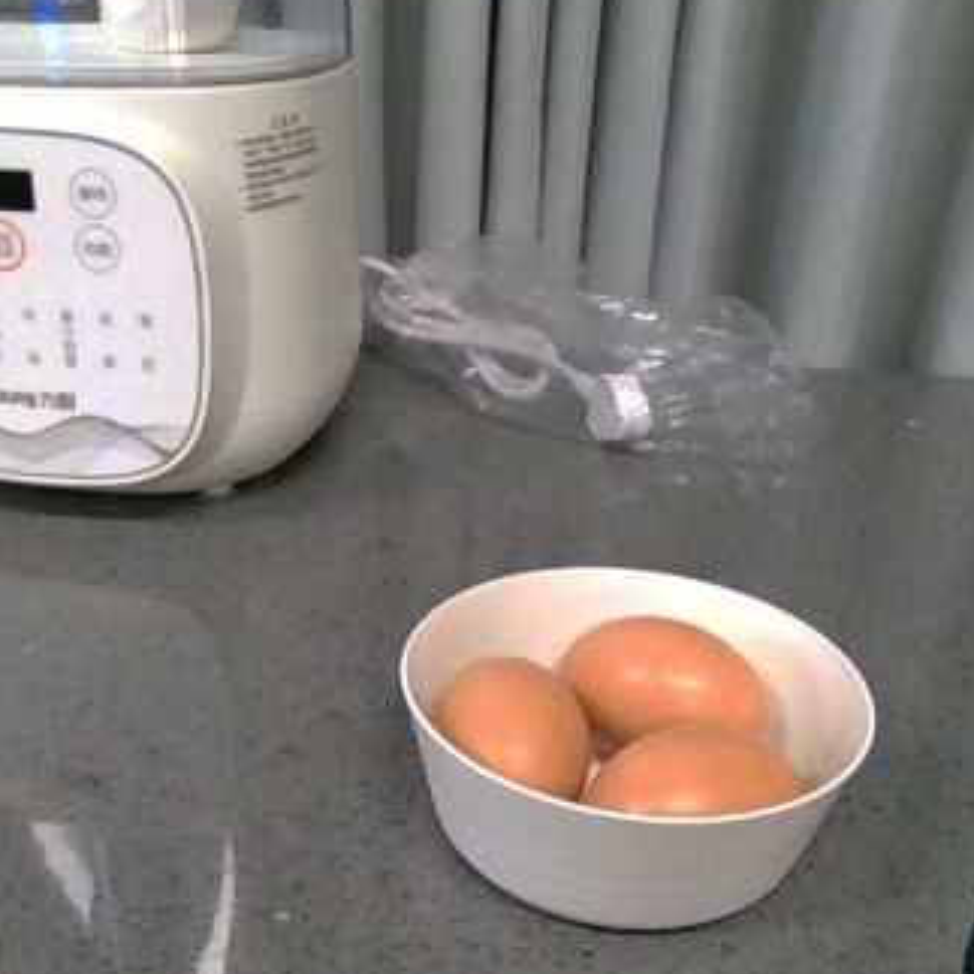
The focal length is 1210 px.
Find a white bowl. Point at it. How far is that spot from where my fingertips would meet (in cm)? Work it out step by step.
Where the fingertips would meet: pixel (455, 918), depth: about 10.0 cm
White bowl: pixel (595, 866), depth: about 27.3 cm
Ahead = object depth - fingertip depth = 27.3 - 10.0 = 17.3 cm
Right of the fingertips: about 4.5 cm
Down from the fingertips: about 2.7 cm
Distance = sqrt(ahead^2 + right^2 + down^2) = sqrt(17.3^2 + 4.5^2 + 2.7^2) = 18.1 cm
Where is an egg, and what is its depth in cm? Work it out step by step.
Position in the image: (511, 716)
Edge pixels: (446, 686), (589, 751)
Apparent size = sqrt((589 - 446)^2 + (751 - 686)^2) = 157 px
True size: about 4.0 cm
Depth = focal length * true size / apparent size = 1210 * 4.0 / 157 = 30.8 cm
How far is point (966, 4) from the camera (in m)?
0.602
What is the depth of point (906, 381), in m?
0.671
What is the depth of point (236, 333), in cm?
45.0
